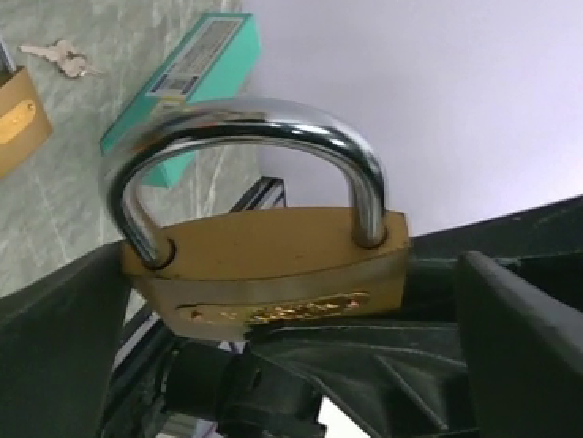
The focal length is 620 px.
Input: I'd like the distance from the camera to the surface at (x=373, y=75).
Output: 66.0 cm
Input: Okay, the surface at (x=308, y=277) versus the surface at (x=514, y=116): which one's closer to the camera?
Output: the surface at (x=308, y=277)
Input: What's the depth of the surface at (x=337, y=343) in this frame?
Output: 17.7 cm
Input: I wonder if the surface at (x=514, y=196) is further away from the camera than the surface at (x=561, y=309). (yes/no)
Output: yes
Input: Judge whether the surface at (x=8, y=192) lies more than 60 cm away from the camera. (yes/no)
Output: no
